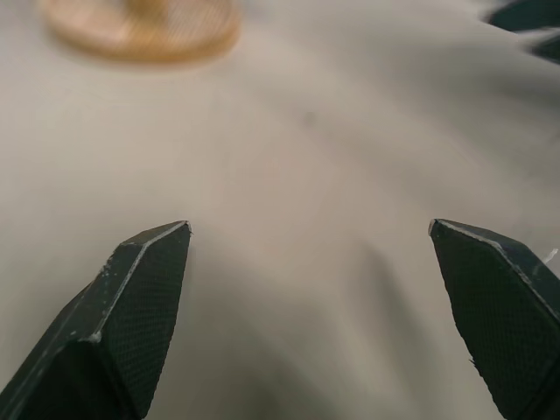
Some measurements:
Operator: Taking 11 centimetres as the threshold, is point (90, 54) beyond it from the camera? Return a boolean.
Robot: true
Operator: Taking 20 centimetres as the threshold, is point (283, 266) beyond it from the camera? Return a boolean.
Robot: false
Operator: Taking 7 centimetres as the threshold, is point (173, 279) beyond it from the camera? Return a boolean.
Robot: true
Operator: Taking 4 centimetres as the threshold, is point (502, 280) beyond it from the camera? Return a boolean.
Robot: true
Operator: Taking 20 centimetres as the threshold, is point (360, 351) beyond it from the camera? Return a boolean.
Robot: false
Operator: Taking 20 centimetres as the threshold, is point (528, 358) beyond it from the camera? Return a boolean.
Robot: false
